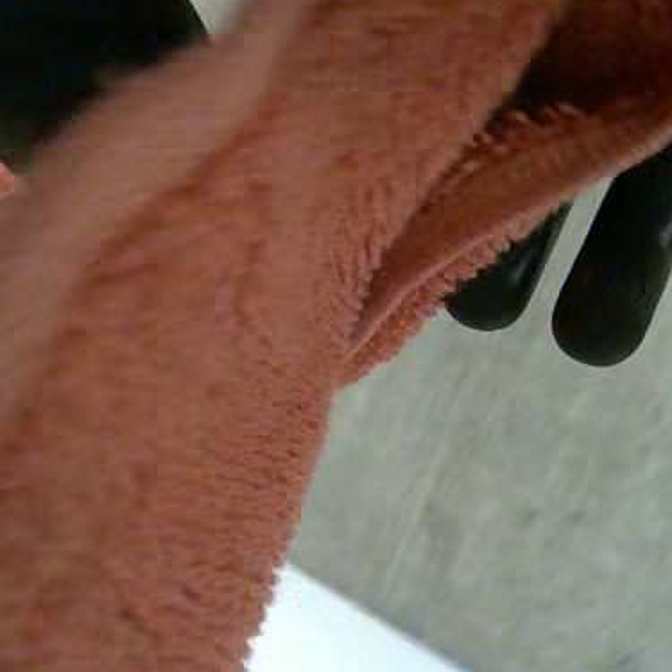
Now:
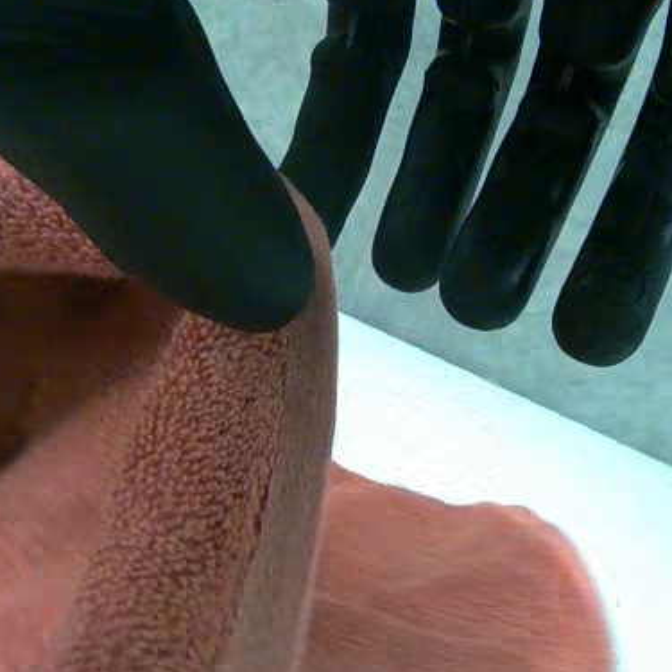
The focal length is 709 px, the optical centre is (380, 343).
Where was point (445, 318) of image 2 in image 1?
[478, 630]
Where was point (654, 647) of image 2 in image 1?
out of view
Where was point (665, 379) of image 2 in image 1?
out of view
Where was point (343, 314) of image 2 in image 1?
[370, 614]
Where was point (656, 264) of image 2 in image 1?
on the gripper
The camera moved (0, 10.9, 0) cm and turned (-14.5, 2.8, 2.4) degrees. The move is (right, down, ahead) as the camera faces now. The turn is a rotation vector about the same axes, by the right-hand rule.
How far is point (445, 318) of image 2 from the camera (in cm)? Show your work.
Match in image 1: (478, 630)
Lens distortion: small
Corrected for the turn = (478, 630) rotated by (14.5, -2.8, -2.4) degrees = (445, 433)
Shift in y = 433 - 318 = 115 px
Pixels from centre = 433 - 343 = 90 px
Depth = (focal length * move down - pixels from centre * move ahead) / shift = (709 * 10.9 - 90 * 0) / 115 = (7728.1 - 0) / 115 = 7728.1 / 115 = 67.2 cm
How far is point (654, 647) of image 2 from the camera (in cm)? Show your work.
Match in image 1: out of view, so can't triangulate
Depth: about 38.3 cm
